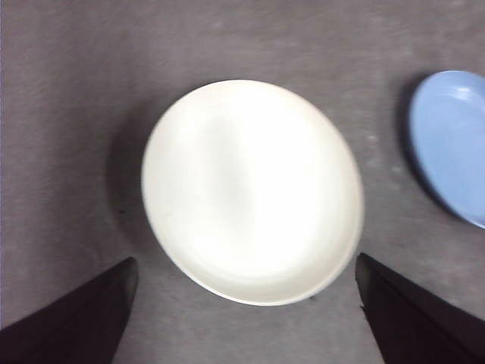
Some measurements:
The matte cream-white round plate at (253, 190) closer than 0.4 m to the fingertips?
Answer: Yes.
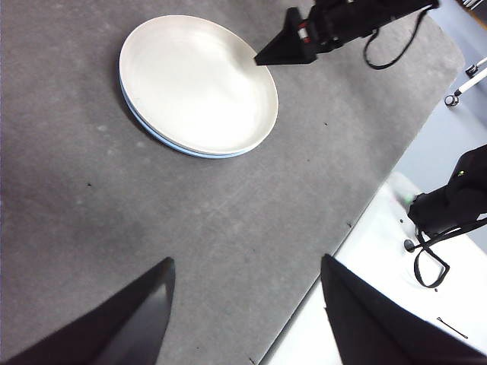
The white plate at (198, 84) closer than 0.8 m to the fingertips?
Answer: Yes.
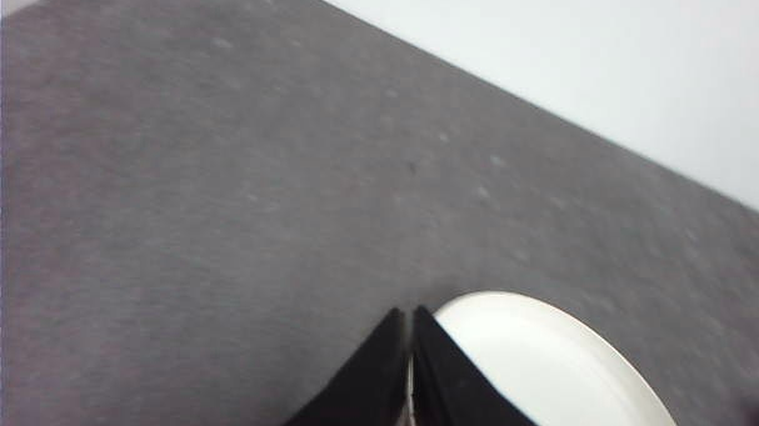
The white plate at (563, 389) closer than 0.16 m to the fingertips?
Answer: No.
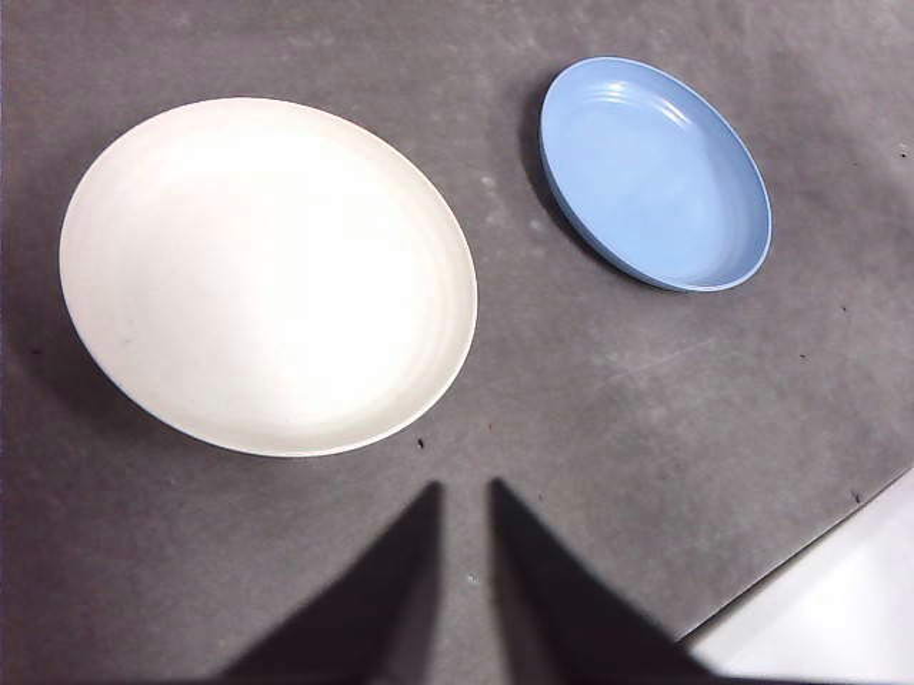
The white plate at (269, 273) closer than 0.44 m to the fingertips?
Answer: Yes.
